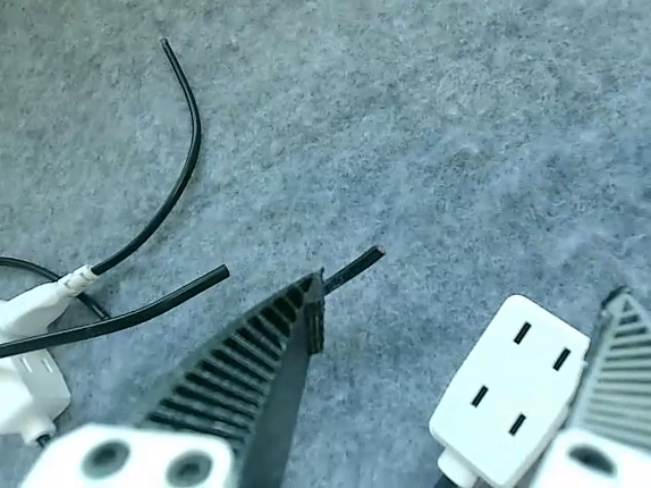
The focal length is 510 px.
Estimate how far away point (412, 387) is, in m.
0.167
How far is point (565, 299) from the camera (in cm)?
16.0
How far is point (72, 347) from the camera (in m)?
0.212
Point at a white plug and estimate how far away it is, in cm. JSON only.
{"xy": [501, 409], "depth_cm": 14.4}
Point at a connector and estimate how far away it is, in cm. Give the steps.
Location: (25, 314)
Opposite edges: (40, 285), (54, 319)
Span in the image = sqrt((54 - 40)^2 + (319 - 285)^2) = 37 px
Physical span: about 1.5 cm
Depth = focal length * physical span / span in the image = 510 * 1.5 / 37 = 20.7 cm
